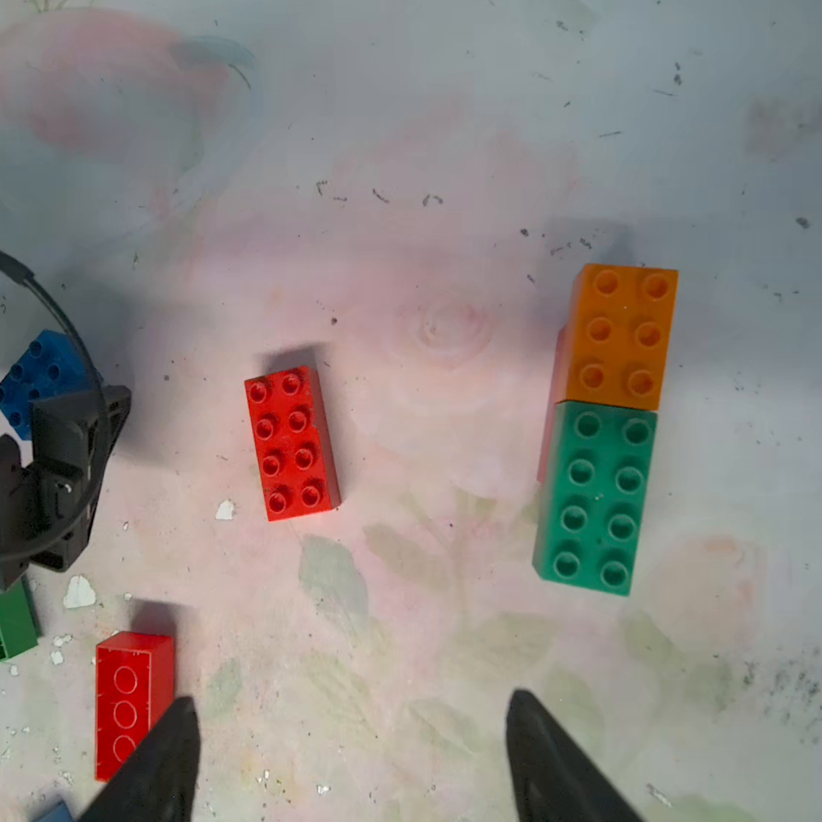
### Listing them right to left as the camera sees them, which should I name first, the blue brick at (47, 374) or the orange brick at (614, 341)?
Options: the orange brick | the blue brick
the orange brick

### Sorting the red lego brick at (282, 399) and the green brick at (599, 454) by pixel x in descending order, which comes first, the red lego brick at (282, 399) or the green brick at (599, 454)?
Options: the red lego brick | the green brick
the green brick

### Pulling the orange brick at (614, 341) to centre it in the picture: is the trailing edge its right or left side?
Options: left | right
right

### If the gripper were directly over the red lego brick at (282, 399) but should be over the green brick at (599, 454), which way should it shift to correct the error, right or left?
Options: right | left
right

